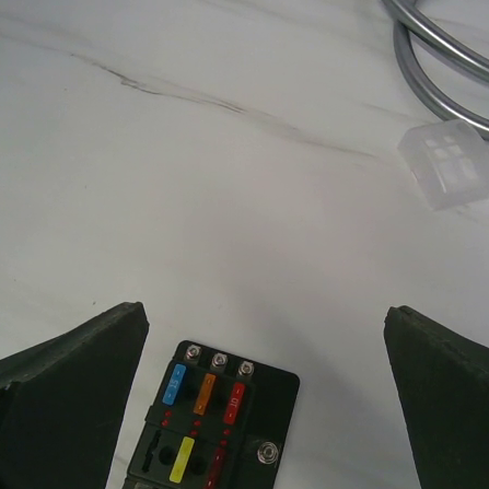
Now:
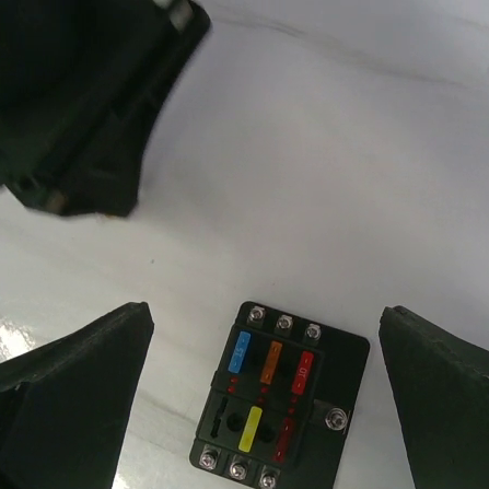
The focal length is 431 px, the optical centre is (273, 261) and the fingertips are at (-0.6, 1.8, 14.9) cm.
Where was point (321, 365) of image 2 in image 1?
[252, 398]
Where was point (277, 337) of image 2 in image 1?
[211, 371]
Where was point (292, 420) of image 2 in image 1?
[224, 451]
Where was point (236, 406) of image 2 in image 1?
[169, 439]
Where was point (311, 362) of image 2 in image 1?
[242, 393]
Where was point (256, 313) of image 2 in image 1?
[193, 351]
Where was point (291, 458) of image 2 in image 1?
out of view
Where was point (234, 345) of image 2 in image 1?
[170, 377]
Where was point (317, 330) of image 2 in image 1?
[250, 367]
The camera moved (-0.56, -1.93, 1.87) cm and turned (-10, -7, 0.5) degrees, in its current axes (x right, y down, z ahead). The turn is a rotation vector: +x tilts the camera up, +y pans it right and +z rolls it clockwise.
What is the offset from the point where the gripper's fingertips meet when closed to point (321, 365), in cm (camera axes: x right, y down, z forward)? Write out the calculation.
In image 1: (252, 398)
Lens distortion: small
Without the rotation = (252, 398) rotated by (10, 7, -0.5) degrees = (305, 319)
Parallax in y = 319 − 365 = -46 px
Pixels from centre = 319 − 261 = 58 px
Depth = (focal length × move down − pixels from centre × move ahead) ÷ parallax = (431 × (-1.93) − 58 × 1.87) ÷ (-46) = (-831.83 − 108.46) ÷ (-46) = -940.29 ÷ (-46) = 20.4 cm
Right of the camera = (x − centre x) × depth ÷ focal length = (321 − 273) × 20.4 ÷ 431 = 2.3 cm
Down from the camera = (y − centre y) × depth ÷ focal length = (365 − 261) × 20.4 ÷ 431 = 4.9 cm
From the fingertips = (right, down, depth) − fingertips = (2.3, 4.9, 20.4) − (-0.6, 1.8, 14.9) = (2.9, 3.1, 5.5) cm
If I closed now, would that point be between the fingertips? no
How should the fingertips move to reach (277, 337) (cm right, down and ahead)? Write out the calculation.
In image 1: (211, 371)
Lens distortion: small
Without the rotation = (211, 371) rotated by (10, 7, -0.5) degrees = (266, 293)
Parallax in y = 293 − 337 = -44 px
Pixels from centre = 293 − 261 = 32 px
Depth = (focal length × move down − pixels from centre × move ahead) ÷ parallax = (431 × (-1.93) − 32 × 1.87) ÷ (-44) = (-831.83 − 59.84) ÷ (-44) = -891.67 ÷ (-44) = 20.3 cm
Right of the camera = (x − centre x) × depth ÷ focal length = (277 − 273) × 20.3 ÷ 431 = 0.2 cm
Down from the camera = (y − centre y) × depth ÷ focal length = (337 − 261) × 20.3 ÷ 431 = 3.6 cm
From the fingertips = (right, down, depth) − fingertips = (0.2, 3.6, 20.3) − (-0.6, 1.8, 14.9) = (0.8, 1.8, 5.4) cm
If I closed now, would that point be between the fingertips? no
